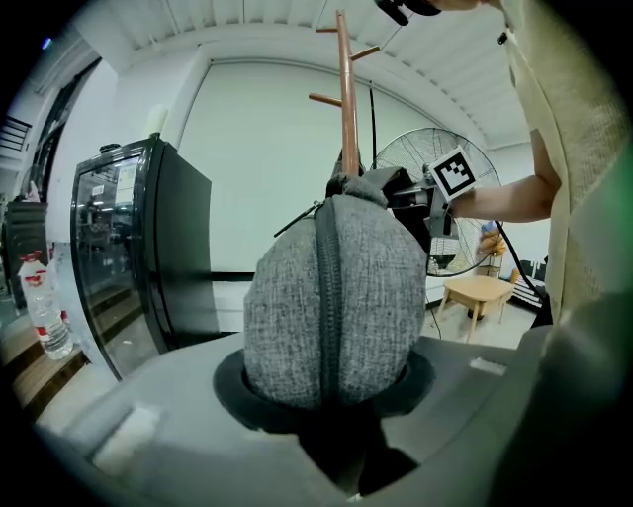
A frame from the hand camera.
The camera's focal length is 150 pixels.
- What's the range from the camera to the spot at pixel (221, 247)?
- 101.5 cm.
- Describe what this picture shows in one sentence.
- A grey fabric bag with a dark zip is right in front of the camera in a white-walled room, with a dark glass-door cabinet to the left and a person's arm reaching in from the right.
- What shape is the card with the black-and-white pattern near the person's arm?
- Square
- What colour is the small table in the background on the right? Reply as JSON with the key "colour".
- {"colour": "light brown"}
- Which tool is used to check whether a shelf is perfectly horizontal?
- A spirit level
